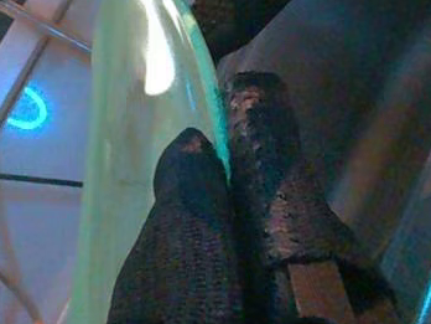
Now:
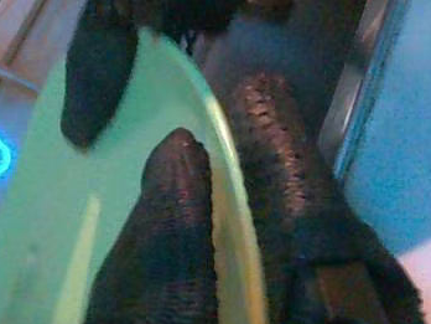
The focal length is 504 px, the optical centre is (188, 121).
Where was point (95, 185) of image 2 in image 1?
hidden
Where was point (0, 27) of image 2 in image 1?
out of view
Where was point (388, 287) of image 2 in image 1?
on the gripper
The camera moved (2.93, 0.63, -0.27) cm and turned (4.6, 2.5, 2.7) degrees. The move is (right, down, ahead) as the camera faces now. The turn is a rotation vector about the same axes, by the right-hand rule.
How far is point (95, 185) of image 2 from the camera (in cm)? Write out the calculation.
In image 1: hidden, so can't triangulate
Estimated depth ~ 19.6 cm
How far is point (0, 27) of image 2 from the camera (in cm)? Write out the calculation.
In image 1: out of view, so can't triangulate
Estimated depth ~ 58.6 cm
